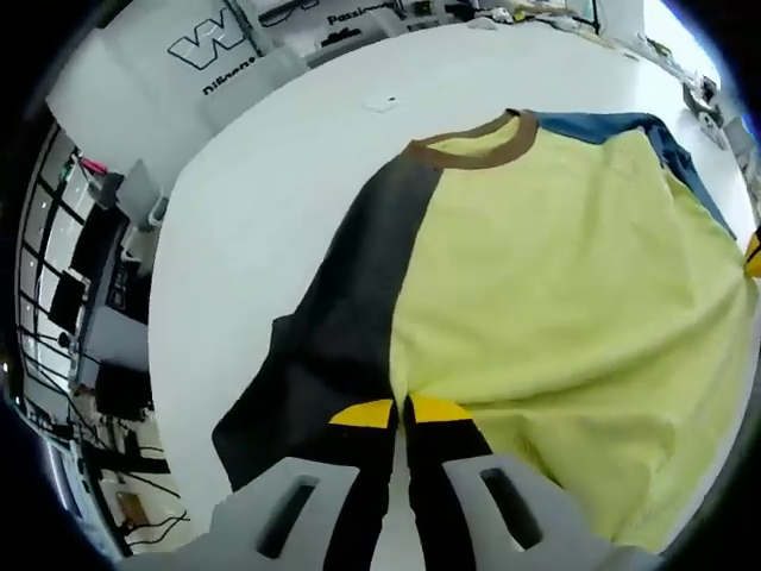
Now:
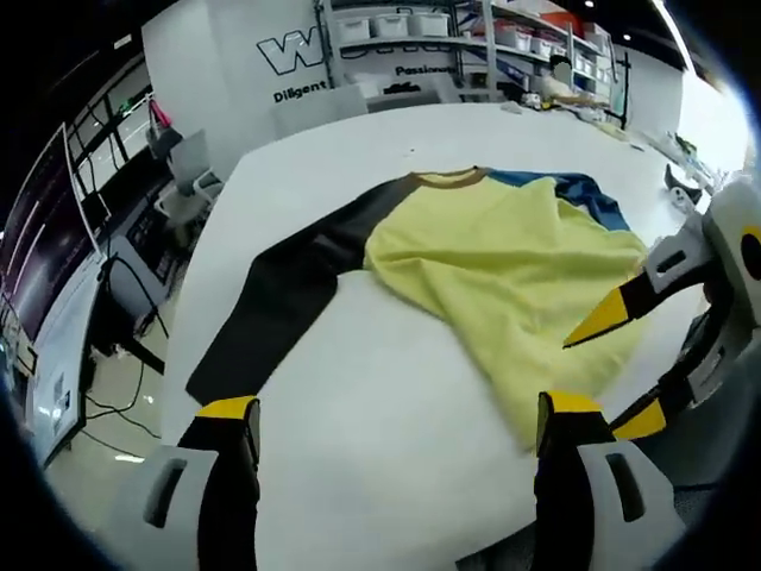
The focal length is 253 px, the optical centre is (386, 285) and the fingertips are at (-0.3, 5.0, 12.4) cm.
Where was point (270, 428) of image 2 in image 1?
out of view
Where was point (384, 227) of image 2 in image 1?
[411, 312]
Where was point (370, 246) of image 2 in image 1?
[397, 379]
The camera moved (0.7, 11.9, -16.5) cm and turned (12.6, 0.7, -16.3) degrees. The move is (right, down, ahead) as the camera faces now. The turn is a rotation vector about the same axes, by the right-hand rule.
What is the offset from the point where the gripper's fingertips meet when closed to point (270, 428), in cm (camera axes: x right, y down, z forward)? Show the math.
Match in image 1: out of view, so can't triangulate
Estimated depth ≈ 16.7 cm
Right of the camera ≈ -9.5 cm
Down from the camera ≈ 11.7 cm
Offset = (right, down, depth) - fingertips = (-9.5, 11.7, 16.7) - (-0.3, 5.0, 12.4) = (-9.2, 6.7, 4.3) cm
Between the fingers? no
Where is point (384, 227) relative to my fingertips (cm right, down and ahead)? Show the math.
Match in image 1: (411, 312)
Lens distortion: small
With the camera's turn undone = (411, 312) rotated by (-12.6, -0.7, 16.3) degrees = (392, 376)
Disparity in y = 376 - 227 = 149 px
Pixels from centre = 376 - 285 = 91 px
Depth = (focal length · move down - pixels from centre · move ahead) / disparity = (253 · 11.9 - 91 · (-16.5)) / 149 = (3010.7 - (-1501.5)) / 149 = 4512.2 / 149 = 30.3 cm
Right of the camera ≈ -0.2 cm
Down from the camera ≈ -7.1 cm
Offset = (right, down, depth) - fingertips = (-0.2, -7.1, 30.3) - (-0.3, 5.0, 12.4) = (0.1, -12.1, 17.9) cm
Between the fingers? no
